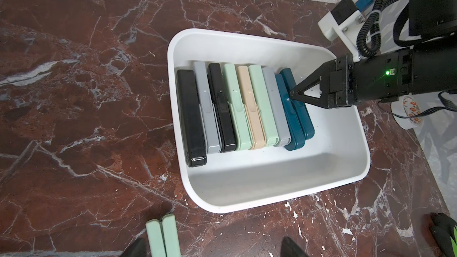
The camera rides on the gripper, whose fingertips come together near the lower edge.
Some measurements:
Looking at this frame, should the TCP go left to align with the white storage box seen at 243,179? Return a boolean. -> false
Approach-axis distance from fingertips to the white storage box seen at 243,179, please. -> 18.7 cm
